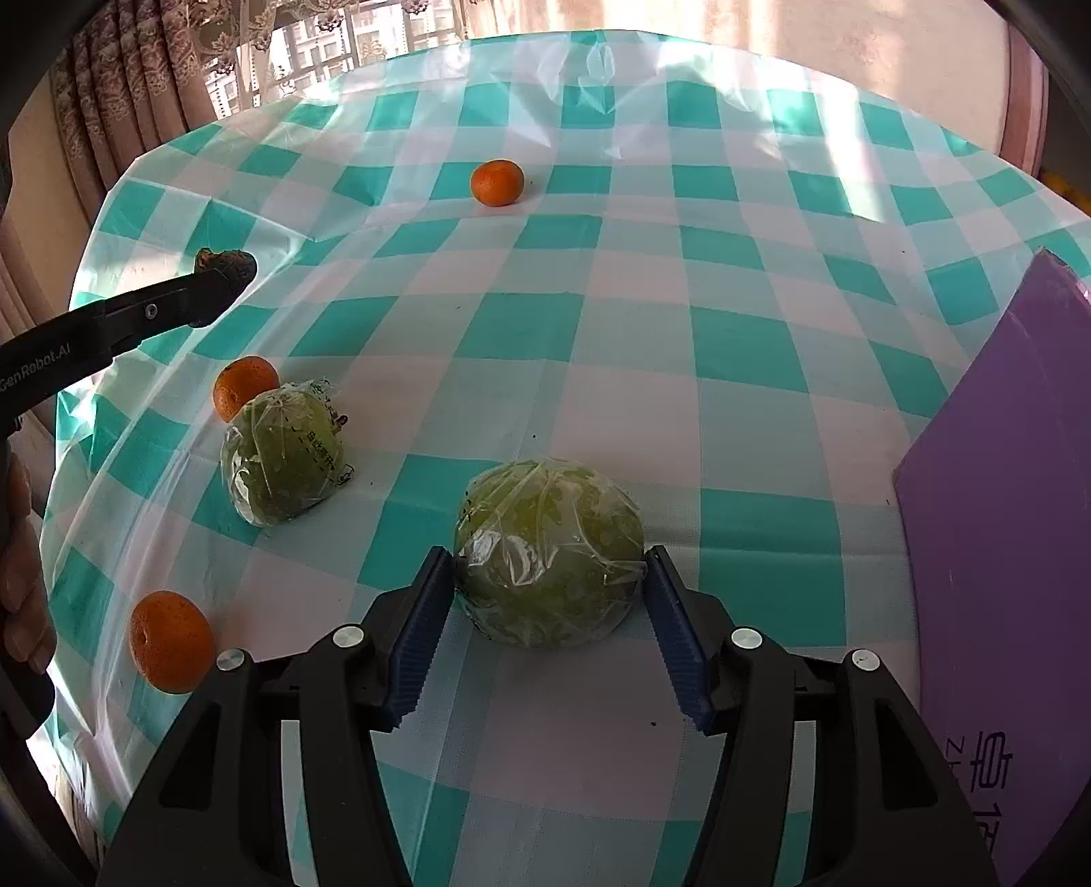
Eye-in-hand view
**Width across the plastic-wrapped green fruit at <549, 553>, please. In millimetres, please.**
50 mm

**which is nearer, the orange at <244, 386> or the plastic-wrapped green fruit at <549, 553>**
the plastic-wrapped green fruit

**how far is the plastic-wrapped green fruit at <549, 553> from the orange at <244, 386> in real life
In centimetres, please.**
17.0 cm

